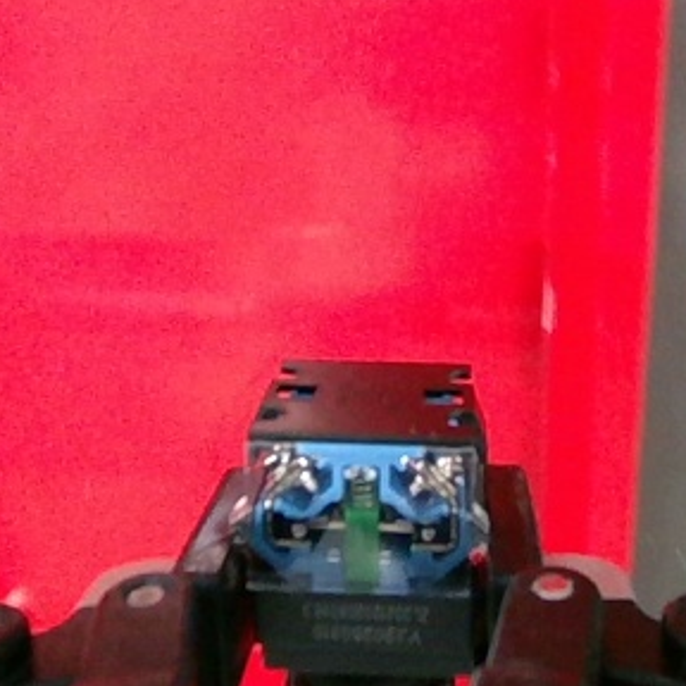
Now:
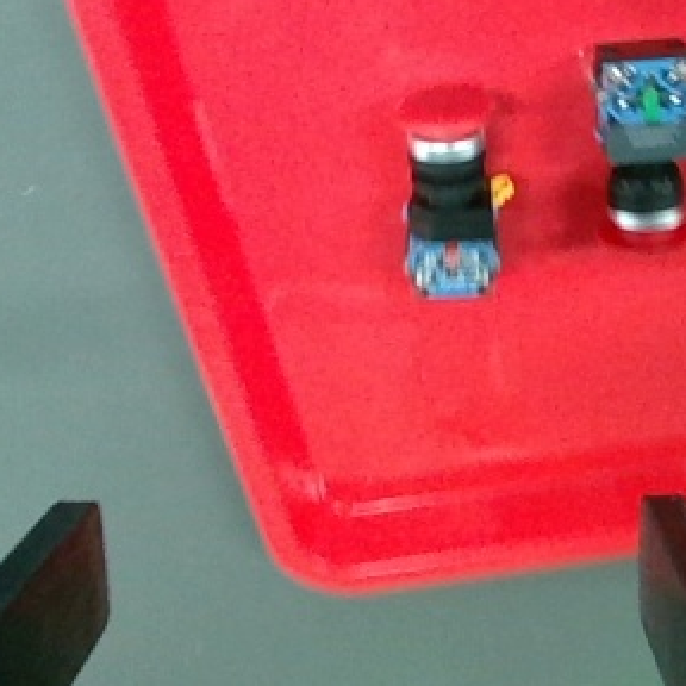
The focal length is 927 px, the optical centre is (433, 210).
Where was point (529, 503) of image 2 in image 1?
hidden
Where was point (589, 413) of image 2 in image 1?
hidden
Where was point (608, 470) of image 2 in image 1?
hidden
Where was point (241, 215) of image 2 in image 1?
out of view
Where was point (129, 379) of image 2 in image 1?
out of view
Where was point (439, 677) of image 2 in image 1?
out of view
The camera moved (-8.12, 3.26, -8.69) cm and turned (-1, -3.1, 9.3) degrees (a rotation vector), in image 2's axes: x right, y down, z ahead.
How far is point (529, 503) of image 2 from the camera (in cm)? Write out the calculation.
Match in image 1: hidden, so can't triangulate
Depth ≈ 43.3 cm
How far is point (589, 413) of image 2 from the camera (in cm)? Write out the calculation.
Match in image 1: hidden, so can't triangulate
Depth ≈ 41.9 cm
